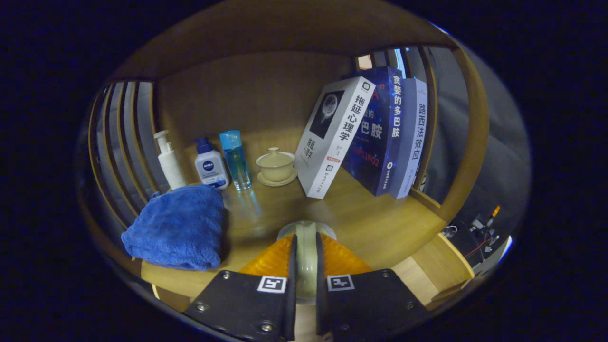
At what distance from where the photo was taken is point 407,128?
20.1 cm

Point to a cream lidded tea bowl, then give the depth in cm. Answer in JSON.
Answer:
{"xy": [275, 164], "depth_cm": 28.7}

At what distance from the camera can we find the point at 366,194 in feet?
0.94

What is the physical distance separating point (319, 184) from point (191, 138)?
33.1 cm

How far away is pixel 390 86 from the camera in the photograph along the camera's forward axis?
0.17m

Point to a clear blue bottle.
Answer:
(236, 161)

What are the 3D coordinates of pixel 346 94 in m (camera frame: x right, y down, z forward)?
(0.063, -0.156, 0.217)

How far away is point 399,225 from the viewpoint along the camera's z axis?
0.667 ft

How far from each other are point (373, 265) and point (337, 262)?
0.11m

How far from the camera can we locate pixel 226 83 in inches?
10.08

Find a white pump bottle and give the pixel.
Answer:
(168, 162)

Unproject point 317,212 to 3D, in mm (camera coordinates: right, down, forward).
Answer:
(15, 66, 248)

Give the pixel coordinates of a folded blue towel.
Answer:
(178, 228)

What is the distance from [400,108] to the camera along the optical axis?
0.627ft

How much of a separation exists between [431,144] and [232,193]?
1.317 ft

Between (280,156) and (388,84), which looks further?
(280,156)

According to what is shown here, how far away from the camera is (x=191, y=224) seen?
0.14m

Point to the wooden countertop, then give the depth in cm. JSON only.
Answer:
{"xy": [375, 218], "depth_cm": 22.5}

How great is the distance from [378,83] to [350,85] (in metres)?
0.05

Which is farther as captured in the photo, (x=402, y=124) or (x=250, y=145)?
(x=250, y=145)

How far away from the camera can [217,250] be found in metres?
0.14

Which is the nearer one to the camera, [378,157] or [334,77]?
[378,157]
